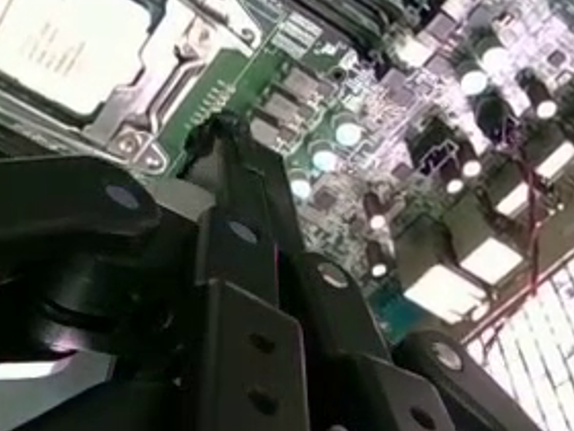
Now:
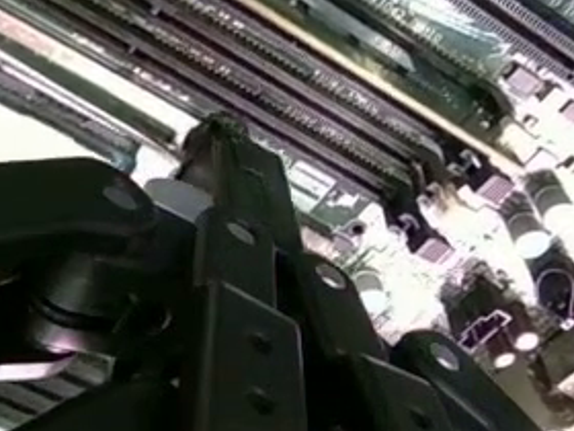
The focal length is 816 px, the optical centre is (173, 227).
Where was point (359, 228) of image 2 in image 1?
[339, 75]
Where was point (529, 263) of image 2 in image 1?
[471, 99]
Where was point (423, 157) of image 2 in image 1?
[388, 8]
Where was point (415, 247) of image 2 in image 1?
[380, 77]
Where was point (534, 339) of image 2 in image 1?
[476, 167]
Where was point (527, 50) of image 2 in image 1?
out of view
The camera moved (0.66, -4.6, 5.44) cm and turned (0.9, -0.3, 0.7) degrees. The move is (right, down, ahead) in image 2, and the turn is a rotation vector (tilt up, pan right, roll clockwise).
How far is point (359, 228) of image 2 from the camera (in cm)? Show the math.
Same point in image 1: (339, 75)
Lens distortion: small
With the camera's turn undone = (339, 75) rotated by (-0.9, 0.3, -0.7) degrees = (341, 86)
Disparity in y = 86 − 228 = -142 px
Pixels from centre = 86 − 227 = -141 px
Depth = (focal length × move down − pixels from centre × move ahead) / disparity = (816 × (-4.6) − (-141) × 5.44) / (-142) = (-3753.6 − (-767.04)) / (-142) = -2986.56 / (-142) = 21.0 cm
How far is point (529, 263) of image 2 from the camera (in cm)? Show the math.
Same point in image 1: (471, 99)
Lens distortion: small
With the camera's turn undone = (471, 99) rotated by (-0.9, 0.3, -0.7) degrees = (474, 108)
Disparity in y = 108 − 263 = -155 px
Pixels from centre = 108 − 227 = -119 px
Depth = (focal length × move down − pixels from centre × move ahead) / disparity = (816 × (-4.6) − (-119) × 5.44) / (-155) = (-3753.6 − (-647.36)) / (-155) = -3106.24 / (-155) = 20.0 cm
